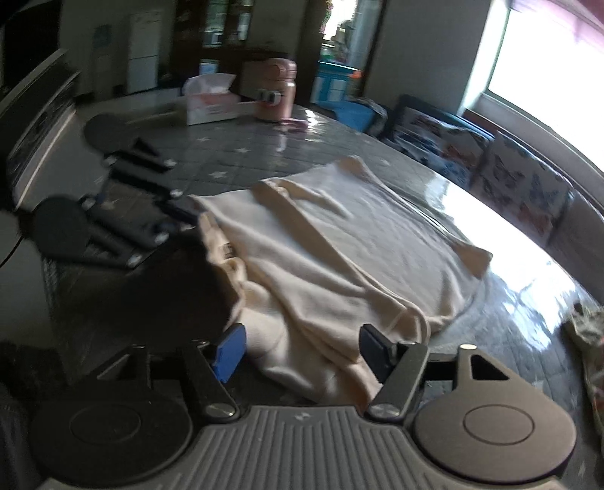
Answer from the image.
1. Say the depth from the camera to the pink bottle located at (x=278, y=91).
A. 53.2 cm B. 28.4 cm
A
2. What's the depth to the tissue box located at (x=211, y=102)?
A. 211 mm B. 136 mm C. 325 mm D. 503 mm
D
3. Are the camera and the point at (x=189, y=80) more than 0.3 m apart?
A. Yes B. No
A
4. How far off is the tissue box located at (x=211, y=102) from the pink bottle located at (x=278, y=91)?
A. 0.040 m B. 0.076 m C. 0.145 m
C
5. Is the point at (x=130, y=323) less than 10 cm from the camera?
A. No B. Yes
A
